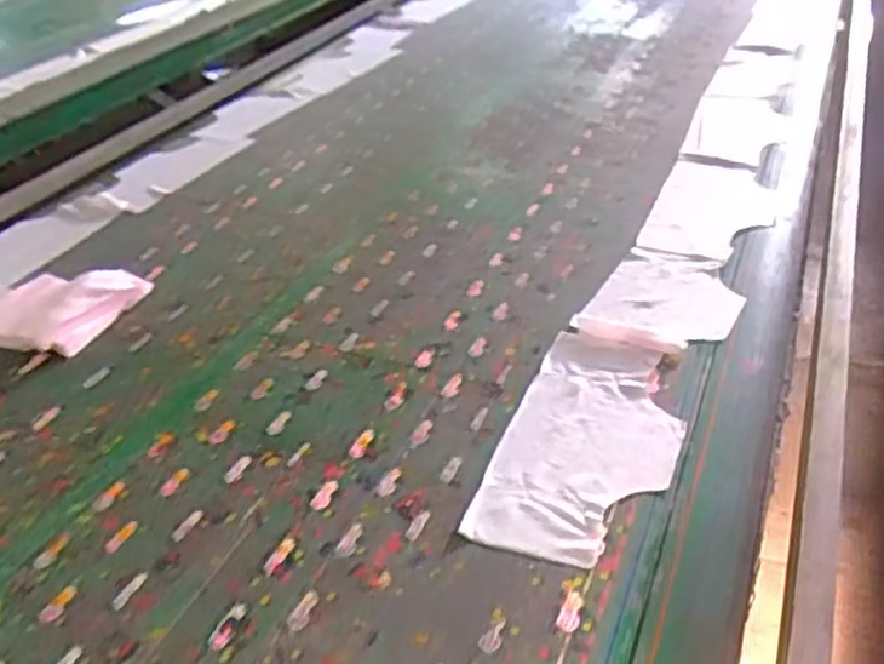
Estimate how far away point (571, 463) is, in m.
0.774
